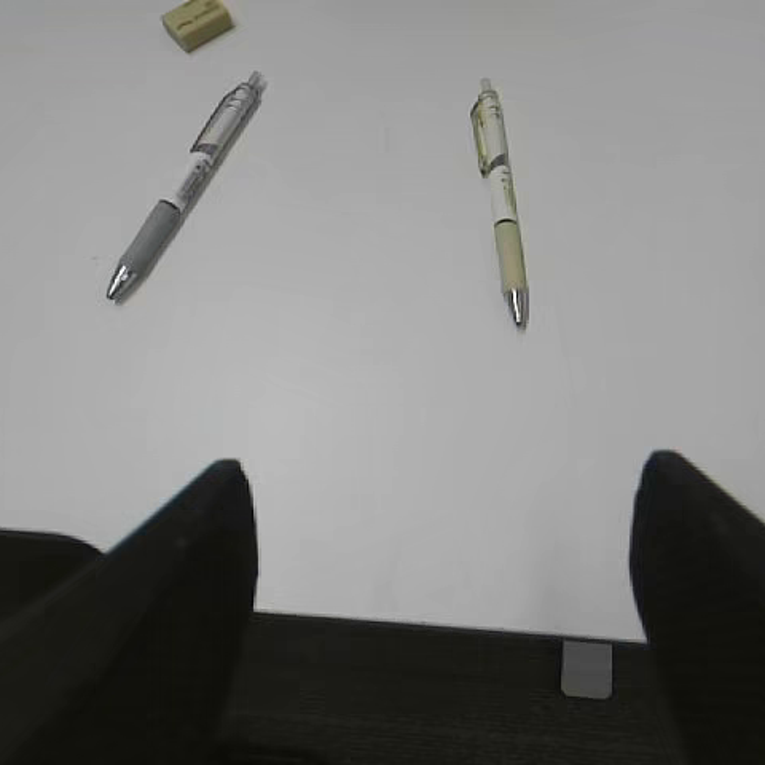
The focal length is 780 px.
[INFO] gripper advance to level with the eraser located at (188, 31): 35.9 centimetres.
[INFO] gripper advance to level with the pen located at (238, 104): 32.2 centimetres.
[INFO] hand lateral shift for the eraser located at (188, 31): Left by 13.2 centimetres.
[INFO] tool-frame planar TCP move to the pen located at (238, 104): Left by 10.1 centimetres, up by 2.3 centimetres.
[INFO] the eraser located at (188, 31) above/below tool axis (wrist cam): Up by 5.6 centimetres.
